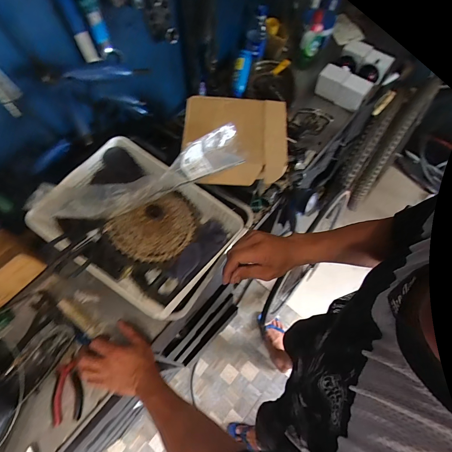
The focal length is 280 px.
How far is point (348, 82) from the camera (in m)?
0.845
